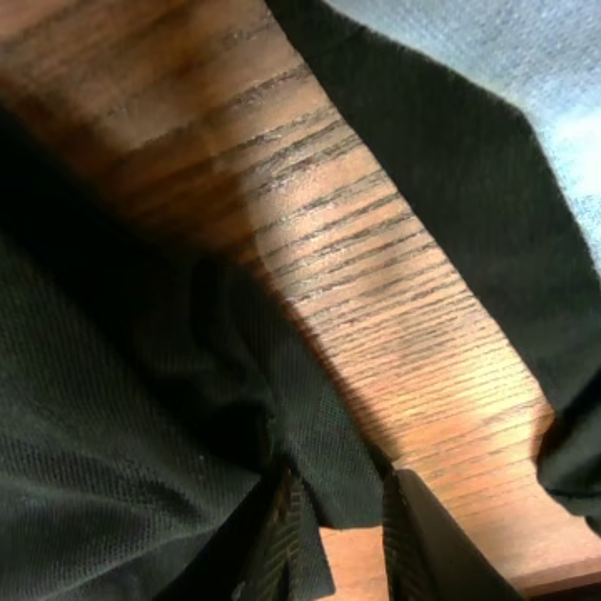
- Current distance from fingertips to the black fabric near column 449, row 141?
(A) 9cm
(B) 13cm
(C) 6cm
- C
